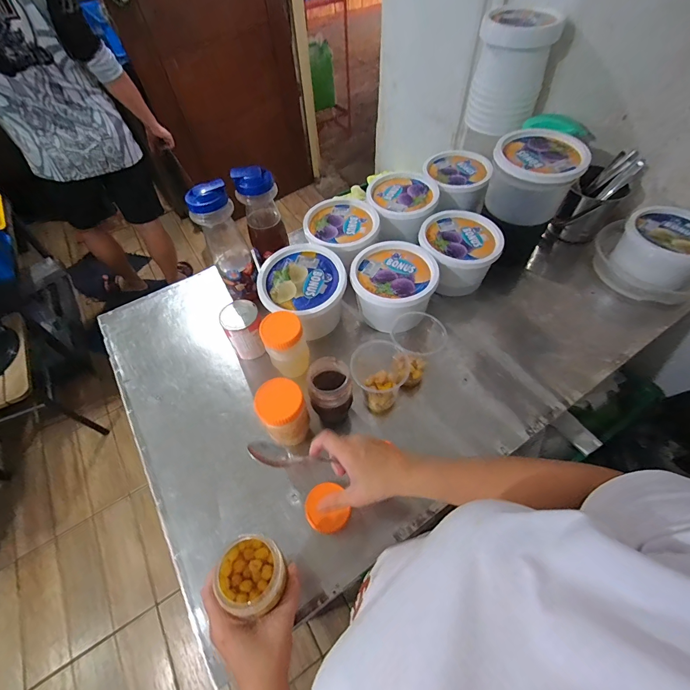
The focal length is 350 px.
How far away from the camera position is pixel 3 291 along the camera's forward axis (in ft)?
4.556

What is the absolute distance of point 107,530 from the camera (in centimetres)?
137.0

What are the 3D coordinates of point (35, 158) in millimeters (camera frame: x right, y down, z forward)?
(-1145, -689, 1281)

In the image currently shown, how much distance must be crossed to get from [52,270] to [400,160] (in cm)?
217.2

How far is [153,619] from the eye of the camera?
1.202 metres

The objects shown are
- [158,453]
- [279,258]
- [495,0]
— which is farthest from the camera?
[495,0]

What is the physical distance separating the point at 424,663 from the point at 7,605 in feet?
5.935

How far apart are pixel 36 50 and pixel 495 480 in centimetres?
172.9

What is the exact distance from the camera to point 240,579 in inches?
14.51

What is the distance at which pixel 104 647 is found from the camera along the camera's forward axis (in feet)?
3.822

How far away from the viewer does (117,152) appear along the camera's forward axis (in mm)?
1368

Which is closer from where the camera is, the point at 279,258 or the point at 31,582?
the point at 279,258

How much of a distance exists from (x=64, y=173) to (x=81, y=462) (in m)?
1.201

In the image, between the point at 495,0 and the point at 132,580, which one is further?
the point at 132,580

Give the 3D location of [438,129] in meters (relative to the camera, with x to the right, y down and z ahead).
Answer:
(0.381, -0.883, 1.418)

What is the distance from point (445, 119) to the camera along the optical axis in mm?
1355

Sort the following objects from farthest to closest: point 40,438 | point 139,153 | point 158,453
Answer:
point 40,438, point 139,153, point 158,453

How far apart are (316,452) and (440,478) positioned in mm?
164

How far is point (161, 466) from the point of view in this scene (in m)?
0.606

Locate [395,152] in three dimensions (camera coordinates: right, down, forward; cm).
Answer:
(25.2, -95.8, 172.5)

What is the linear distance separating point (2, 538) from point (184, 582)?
150.9cm

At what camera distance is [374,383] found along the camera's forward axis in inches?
24.77

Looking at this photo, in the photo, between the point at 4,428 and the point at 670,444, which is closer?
the point at 670,444
